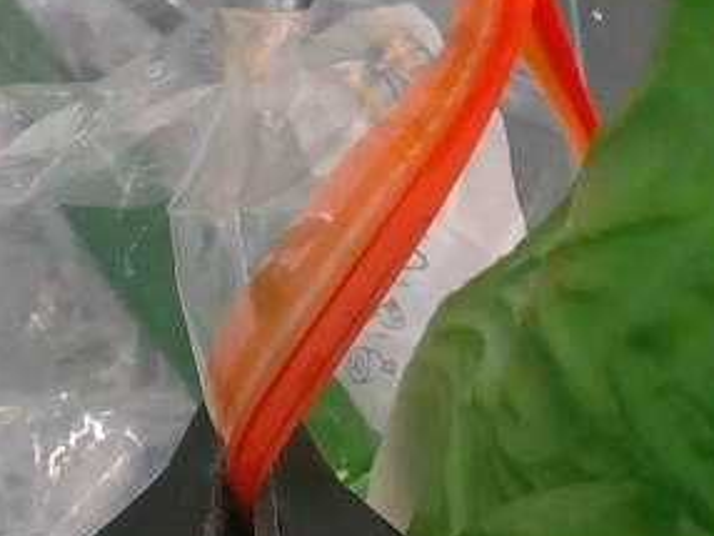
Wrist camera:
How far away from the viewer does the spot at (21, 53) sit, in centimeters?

26.8 cm

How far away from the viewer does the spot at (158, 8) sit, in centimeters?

28.7 cm

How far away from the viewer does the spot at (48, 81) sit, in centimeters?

27.1 cm

